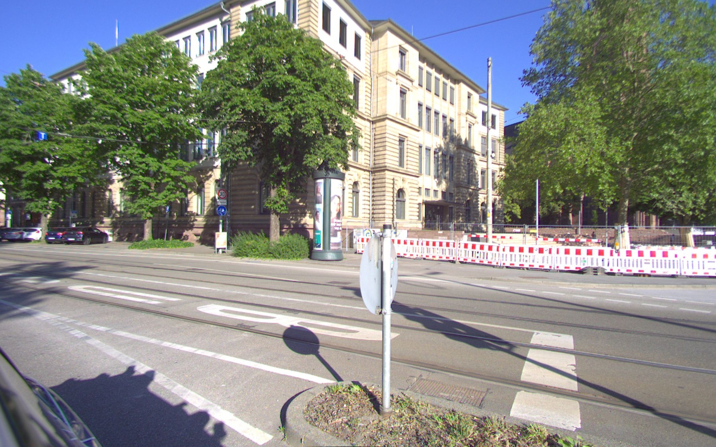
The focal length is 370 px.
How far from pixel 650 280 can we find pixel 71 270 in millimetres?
20178

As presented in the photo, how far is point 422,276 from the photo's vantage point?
1333cm

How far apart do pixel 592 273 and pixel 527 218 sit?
212ft

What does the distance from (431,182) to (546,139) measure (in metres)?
12.4

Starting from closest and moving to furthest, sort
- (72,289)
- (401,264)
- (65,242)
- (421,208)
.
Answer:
(72,289), (401,264), (65,242), (421,208)

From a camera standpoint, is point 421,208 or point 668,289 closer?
point 668,289

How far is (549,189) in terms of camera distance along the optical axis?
1125 inches

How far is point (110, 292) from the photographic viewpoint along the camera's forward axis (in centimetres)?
862

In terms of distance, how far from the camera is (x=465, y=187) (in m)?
44.4

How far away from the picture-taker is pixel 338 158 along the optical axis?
18.0 m

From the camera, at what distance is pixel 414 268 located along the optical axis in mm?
15970

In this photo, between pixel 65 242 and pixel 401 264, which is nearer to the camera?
pixel 401 264

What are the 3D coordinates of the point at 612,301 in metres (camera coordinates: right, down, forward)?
(5.84, 1.73, 8.35)

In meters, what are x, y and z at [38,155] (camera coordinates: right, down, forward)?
(-26.88, -5.57, 31.91)

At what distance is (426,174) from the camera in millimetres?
39537

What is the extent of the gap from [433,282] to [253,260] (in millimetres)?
11027

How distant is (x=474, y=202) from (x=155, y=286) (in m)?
42.4

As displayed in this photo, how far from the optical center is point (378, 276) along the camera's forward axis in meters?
13.0

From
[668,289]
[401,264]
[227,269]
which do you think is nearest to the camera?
[668,289]

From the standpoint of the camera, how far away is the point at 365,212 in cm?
3298

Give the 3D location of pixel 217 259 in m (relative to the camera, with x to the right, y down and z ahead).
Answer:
(-7.47, 2.00, 20.53)

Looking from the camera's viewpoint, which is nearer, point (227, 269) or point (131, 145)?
point (227, 269)

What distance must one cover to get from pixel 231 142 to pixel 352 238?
1327 cm
